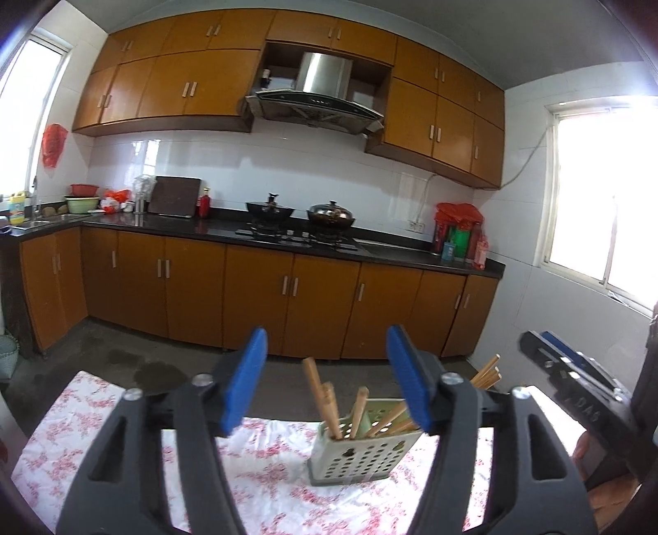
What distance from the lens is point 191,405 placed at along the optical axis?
0.07 metres

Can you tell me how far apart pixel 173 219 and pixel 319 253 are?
3.488 feet

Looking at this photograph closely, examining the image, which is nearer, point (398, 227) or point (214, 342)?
point (214, 342)

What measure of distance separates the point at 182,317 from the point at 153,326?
0.841 feet

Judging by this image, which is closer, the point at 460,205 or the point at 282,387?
the point at 282,387

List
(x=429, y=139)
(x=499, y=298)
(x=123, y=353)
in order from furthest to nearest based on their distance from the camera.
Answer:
(x=499, y=298) → (x=429, y=139) → (x=123, y=353)

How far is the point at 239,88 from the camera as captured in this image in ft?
3.99

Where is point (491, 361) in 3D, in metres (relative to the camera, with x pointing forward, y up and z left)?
(0.229, -0.106, -0.185)

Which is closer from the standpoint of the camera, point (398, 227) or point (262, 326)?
point (262, 326)

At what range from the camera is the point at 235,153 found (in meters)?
1.66

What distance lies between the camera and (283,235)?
1.48 m

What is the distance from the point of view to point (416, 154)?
154.0cm

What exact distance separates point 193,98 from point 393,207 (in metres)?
1.70

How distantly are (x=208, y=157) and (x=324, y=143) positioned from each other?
890 millimetres

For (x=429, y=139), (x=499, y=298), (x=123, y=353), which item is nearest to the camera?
(x=123, y=353)

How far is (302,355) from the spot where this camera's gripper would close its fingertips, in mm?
1498

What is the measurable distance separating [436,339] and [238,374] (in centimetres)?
184.5

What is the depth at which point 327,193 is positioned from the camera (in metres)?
1.85

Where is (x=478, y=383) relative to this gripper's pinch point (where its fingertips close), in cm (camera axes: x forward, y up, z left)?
(9.2, -9.2, -16.7)

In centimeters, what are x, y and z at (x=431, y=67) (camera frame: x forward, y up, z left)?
(133.3, 151.8, -78.6)

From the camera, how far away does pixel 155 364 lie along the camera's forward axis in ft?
3.81

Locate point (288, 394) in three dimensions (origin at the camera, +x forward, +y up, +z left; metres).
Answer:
(1.267, -0.693, 0.216)

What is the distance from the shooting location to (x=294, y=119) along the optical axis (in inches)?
62.51

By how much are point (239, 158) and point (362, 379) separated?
1770 millimetres

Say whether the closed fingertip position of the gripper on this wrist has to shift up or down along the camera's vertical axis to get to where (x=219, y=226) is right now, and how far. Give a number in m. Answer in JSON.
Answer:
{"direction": "up", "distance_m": 0.306}

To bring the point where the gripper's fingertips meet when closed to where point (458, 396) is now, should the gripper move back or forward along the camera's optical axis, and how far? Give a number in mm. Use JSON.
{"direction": "back", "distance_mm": 56}

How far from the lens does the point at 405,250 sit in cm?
187.3
